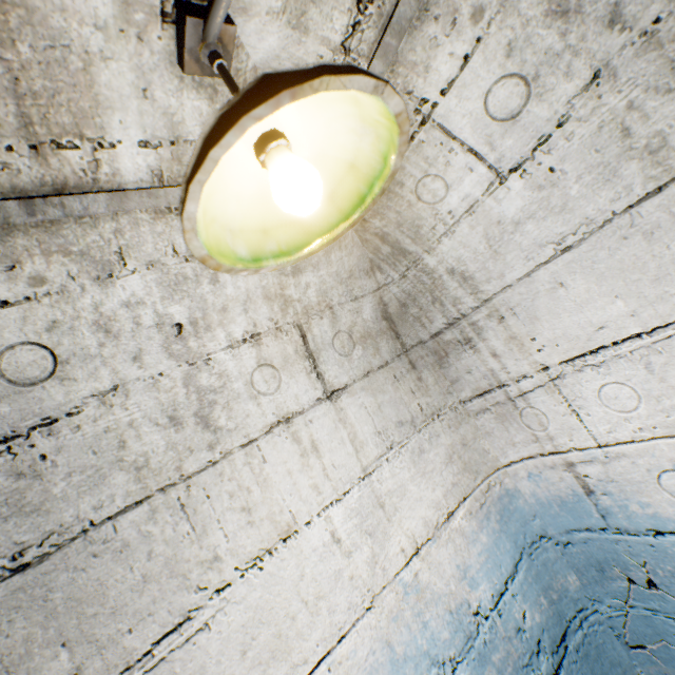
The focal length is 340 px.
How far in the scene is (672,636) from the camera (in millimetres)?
1278

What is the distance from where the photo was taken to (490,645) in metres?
1.23

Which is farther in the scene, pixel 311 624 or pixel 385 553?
pixel 385 553

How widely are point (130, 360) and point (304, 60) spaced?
0.98 meters

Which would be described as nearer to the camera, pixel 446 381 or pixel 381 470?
pixel 381 470

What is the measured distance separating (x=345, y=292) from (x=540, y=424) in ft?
3.23

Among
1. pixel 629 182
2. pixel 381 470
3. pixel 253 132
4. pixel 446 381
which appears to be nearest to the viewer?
pixel 253 132

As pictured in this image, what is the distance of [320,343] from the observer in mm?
1404

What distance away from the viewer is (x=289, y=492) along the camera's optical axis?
3.81 feet

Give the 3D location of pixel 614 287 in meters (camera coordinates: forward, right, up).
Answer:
(1.05, 0.86, 0.16)

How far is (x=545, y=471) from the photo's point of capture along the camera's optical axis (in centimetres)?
145

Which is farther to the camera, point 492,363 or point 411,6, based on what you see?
point 492,363

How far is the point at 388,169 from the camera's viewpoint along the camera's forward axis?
0.75 m

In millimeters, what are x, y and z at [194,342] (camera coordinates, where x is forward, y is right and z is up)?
(1121, -475, -16)

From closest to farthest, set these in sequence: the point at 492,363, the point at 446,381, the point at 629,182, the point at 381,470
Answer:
the point at 629,182 → the point at 381,470 → the point at 492,363 → the point at 446,381

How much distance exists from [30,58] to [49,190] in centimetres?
26

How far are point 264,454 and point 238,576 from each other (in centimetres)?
35

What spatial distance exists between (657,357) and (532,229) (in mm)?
544

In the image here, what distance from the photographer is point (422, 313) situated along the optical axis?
1599mm

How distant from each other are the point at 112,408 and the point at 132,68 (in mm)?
857

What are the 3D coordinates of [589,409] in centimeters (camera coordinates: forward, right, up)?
(123, 92, -26)

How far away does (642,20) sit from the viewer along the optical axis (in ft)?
2.51

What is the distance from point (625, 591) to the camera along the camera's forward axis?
4.45 feet
